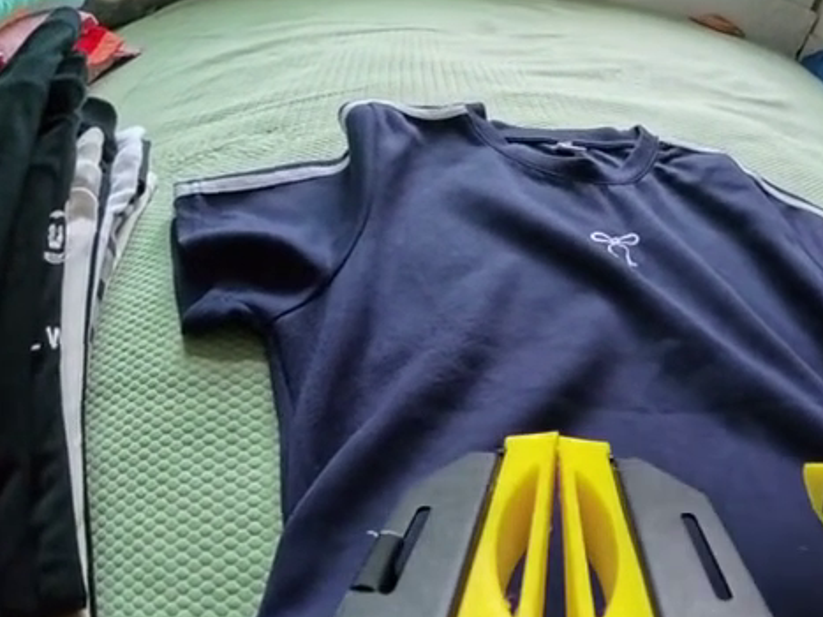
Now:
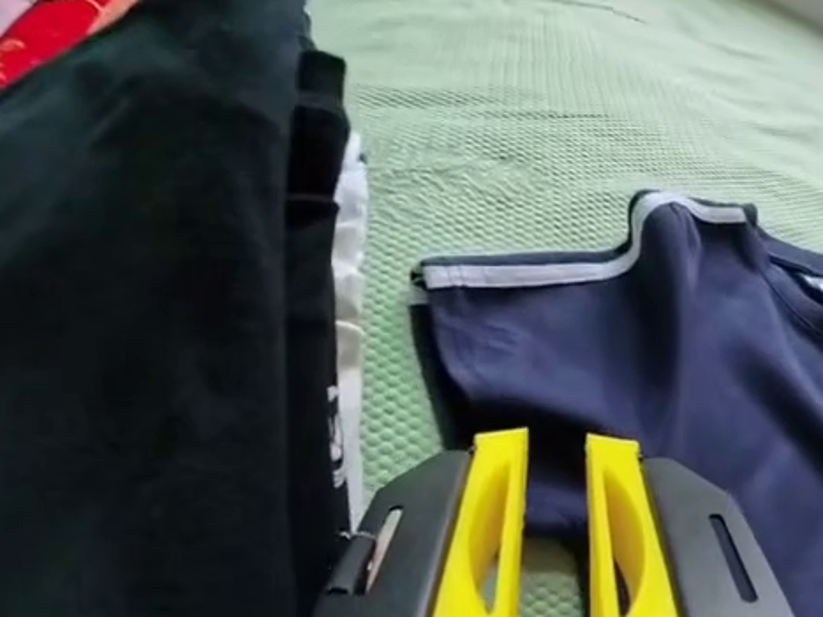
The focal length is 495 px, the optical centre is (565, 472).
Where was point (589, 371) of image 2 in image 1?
[298, 226]
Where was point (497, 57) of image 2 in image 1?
[289, 78]
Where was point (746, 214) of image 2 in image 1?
[469, 108]
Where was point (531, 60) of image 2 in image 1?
[317, 73]
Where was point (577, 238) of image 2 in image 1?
[315, 160]
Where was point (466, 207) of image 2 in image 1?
[232, 164]
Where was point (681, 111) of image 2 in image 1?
[448, 74]
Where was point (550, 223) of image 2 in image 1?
[295, 157]
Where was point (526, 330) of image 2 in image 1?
[253, 215]
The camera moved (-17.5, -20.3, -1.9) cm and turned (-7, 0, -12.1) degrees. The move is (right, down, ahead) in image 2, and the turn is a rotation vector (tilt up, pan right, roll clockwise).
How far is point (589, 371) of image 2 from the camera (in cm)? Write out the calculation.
Match in image 1: (298, 226)
Lens distortion: too large to triangulate
Depth by eye ≈ 31.9 cm
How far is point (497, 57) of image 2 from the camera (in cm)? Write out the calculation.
Match in image 1: (289, 78)
Lens distortion: too large to triangulate
Depth by eye ≈ 43.4 cm
